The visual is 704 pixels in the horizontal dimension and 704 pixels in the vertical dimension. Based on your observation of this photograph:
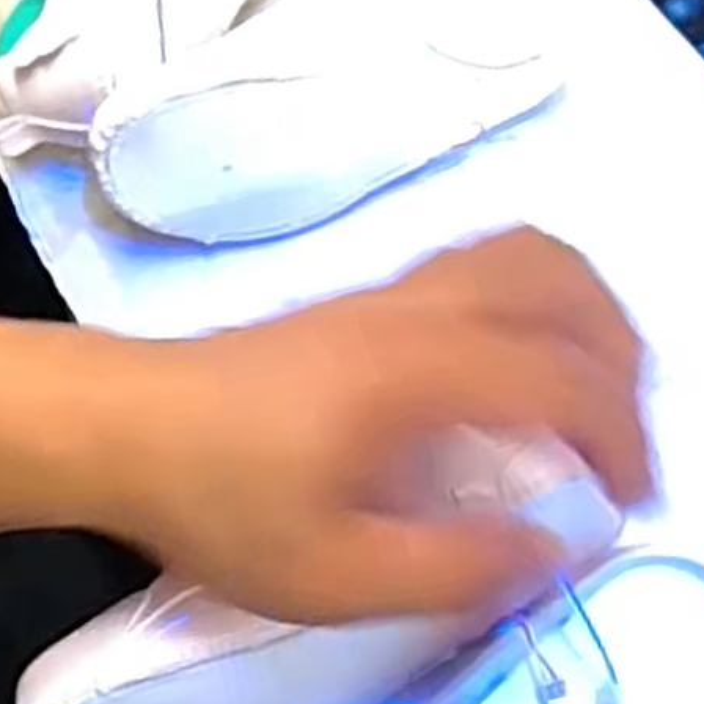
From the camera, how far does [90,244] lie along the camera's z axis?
18.96 inches

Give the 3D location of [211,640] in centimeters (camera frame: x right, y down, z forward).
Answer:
(-3.9, 7.9, 31.6)

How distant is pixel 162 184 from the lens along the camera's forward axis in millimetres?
438

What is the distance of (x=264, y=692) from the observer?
0.333m

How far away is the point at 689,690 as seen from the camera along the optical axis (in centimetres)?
35.3

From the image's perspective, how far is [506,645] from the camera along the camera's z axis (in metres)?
0.363

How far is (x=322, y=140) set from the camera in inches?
17.45

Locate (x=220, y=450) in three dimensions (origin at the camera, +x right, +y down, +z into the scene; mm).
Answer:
(-31, 23, 273)

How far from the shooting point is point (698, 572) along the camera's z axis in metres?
0.365

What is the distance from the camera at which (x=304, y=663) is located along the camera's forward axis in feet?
1.089

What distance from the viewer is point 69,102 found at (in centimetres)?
46.1

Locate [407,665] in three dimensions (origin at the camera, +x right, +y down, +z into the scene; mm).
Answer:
(17, 98, 362)
